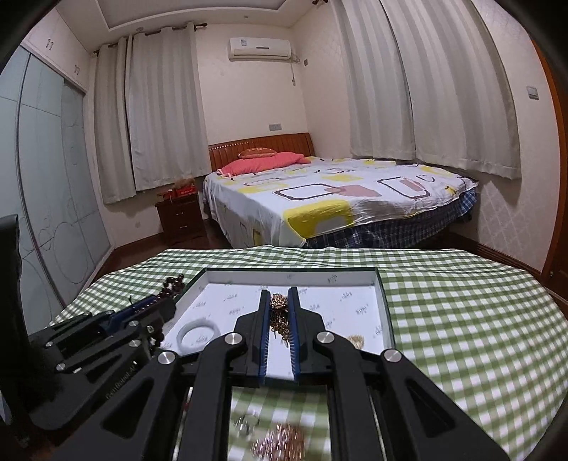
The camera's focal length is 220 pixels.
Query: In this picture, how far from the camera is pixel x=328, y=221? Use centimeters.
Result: 59.3 cm
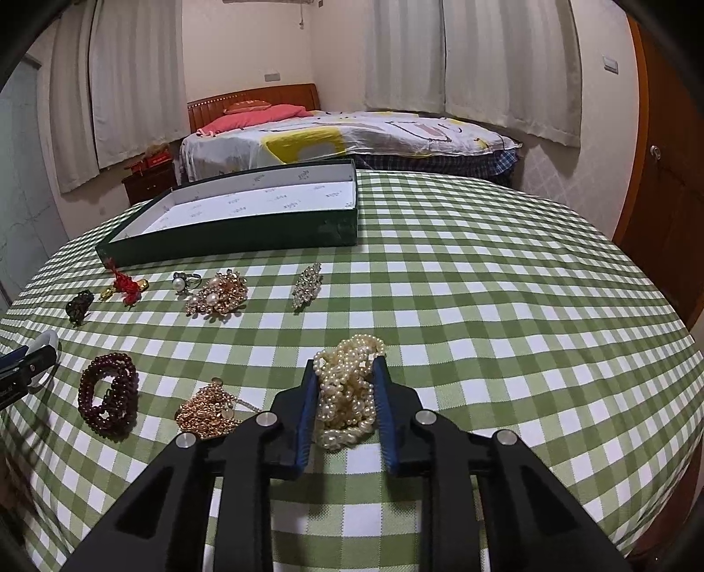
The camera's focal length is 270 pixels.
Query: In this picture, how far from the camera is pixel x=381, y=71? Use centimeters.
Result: 145.8 cm
